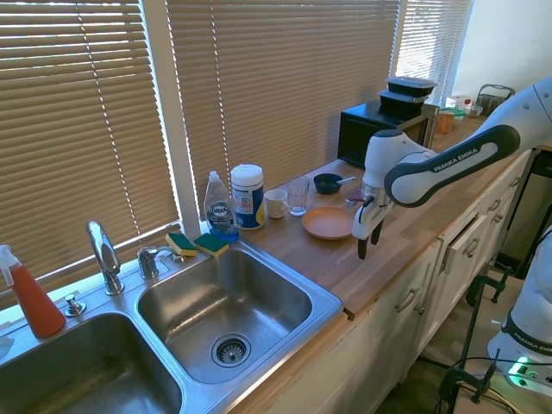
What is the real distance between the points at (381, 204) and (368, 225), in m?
0.06
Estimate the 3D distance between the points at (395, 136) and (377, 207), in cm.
18.5
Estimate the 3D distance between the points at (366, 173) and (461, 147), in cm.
23.9
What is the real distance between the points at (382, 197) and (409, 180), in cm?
14.9
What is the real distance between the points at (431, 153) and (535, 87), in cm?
22.5
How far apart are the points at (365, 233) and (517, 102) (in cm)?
41.1
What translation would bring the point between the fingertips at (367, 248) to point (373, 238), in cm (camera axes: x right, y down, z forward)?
2.1, -2.8, 2.2
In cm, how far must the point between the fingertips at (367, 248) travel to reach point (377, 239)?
4.3
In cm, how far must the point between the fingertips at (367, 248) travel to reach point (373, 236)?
4.4
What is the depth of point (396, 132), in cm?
81.2
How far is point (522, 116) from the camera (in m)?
0.62
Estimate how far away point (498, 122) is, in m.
0.64
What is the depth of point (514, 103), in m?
0.64
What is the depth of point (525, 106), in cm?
62.2
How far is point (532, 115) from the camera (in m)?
0.61
